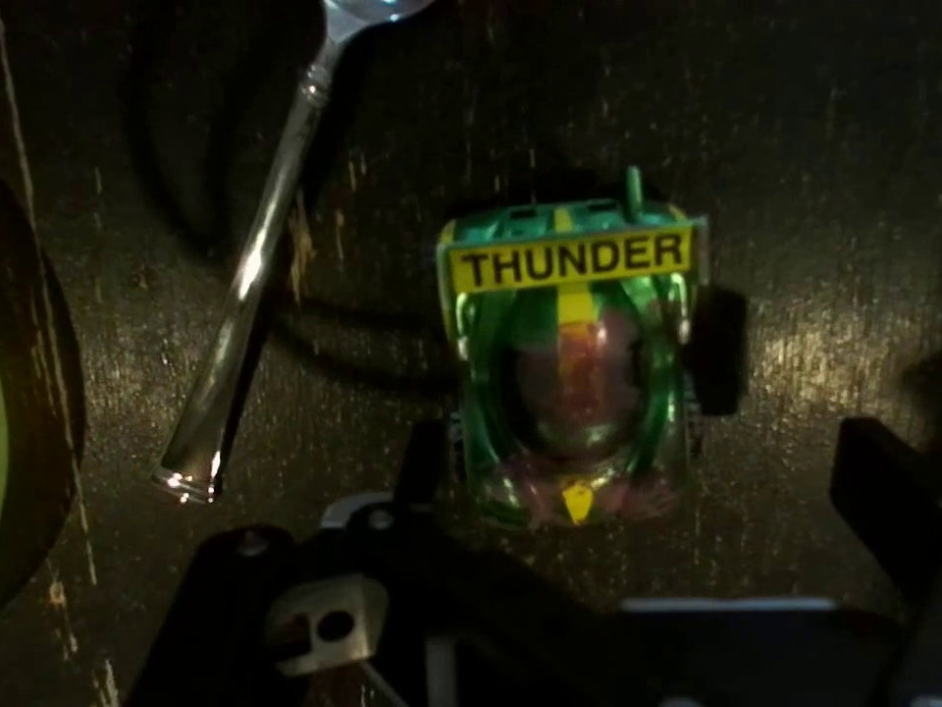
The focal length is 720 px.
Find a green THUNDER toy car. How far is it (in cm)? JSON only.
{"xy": [572, 276], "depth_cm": 13.6}
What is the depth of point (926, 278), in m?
0.184
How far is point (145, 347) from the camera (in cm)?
18.7
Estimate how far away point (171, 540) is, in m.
0.201
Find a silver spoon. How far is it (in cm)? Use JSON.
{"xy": [188, 474], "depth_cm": 19.3}
